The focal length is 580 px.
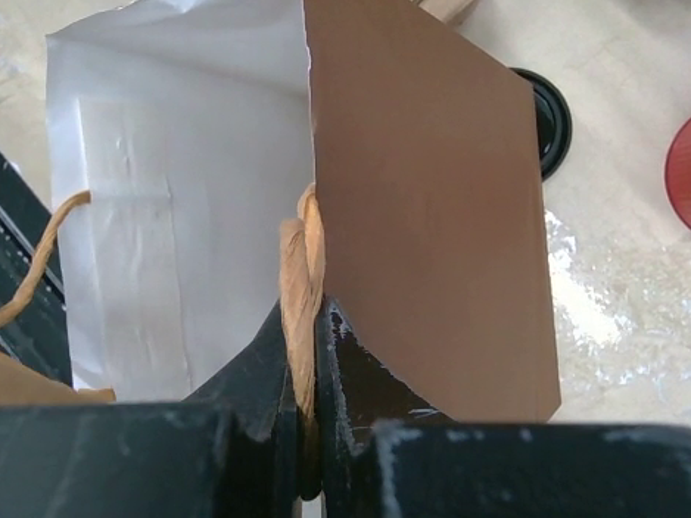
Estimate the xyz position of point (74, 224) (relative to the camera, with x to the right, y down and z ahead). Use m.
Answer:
(-0.107, -0.014, 0.224)

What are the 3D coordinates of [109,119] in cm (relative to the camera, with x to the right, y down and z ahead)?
(-9.6, -5.7, 22.9)

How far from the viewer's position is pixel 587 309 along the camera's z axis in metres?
0.421

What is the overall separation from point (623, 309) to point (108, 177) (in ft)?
1.160

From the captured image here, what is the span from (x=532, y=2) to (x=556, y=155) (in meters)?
0.112

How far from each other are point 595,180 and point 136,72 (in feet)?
1.056

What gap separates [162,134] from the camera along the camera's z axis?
0.246 m

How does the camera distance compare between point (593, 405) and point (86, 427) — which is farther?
point (593, 405)

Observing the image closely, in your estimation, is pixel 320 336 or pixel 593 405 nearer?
pixel 320 336

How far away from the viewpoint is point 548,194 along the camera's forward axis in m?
0.419

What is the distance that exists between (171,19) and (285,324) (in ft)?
0.445

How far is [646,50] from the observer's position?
1.330 feet

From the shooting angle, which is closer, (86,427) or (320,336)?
(86,427)

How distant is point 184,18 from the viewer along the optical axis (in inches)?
7.74

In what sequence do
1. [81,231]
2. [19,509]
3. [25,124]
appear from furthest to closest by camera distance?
[25,124], [81,231], [19,509]

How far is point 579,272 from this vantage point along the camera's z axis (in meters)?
0.420

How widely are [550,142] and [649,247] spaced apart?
0.332ft

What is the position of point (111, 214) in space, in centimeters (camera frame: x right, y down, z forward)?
(-9.7, -1.9, 23.5)

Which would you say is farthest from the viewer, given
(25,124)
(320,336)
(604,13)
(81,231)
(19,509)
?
(25,124)

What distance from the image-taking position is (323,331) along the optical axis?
11.5 centimetres

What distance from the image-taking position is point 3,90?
0.468m

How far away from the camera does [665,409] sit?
418 millimetres
